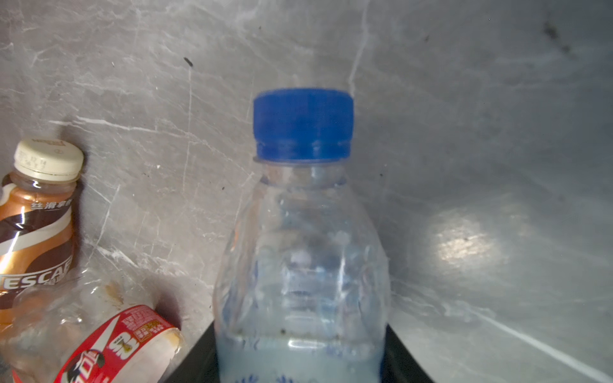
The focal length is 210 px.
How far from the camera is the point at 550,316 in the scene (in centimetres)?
8.6

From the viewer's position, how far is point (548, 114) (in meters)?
0.076

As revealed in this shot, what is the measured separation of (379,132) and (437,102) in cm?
2.4

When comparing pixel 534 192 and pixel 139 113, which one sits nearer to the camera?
pixel 534 192

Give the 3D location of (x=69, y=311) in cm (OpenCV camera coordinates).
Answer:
(-19.2, 9.9, 18.0)

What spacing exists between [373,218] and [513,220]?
0.053 meters

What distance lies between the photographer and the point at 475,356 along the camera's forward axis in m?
0.098

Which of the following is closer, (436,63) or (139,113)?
(436,63)

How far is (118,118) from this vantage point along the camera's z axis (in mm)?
151

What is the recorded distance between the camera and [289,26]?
0.330ft

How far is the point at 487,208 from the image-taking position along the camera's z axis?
0.285 ft

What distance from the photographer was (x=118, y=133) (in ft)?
0.503

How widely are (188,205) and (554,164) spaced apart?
0.179 meters

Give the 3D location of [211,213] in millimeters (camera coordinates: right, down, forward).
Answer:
(-56, 17, 137)

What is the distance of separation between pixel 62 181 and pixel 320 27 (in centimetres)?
20.6

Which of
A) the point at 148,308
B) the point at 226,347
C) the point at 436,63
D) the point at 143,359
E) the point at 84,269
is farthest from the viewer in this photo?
the point at 84,269

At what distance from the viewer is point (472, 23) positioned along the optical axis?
0.078 metres
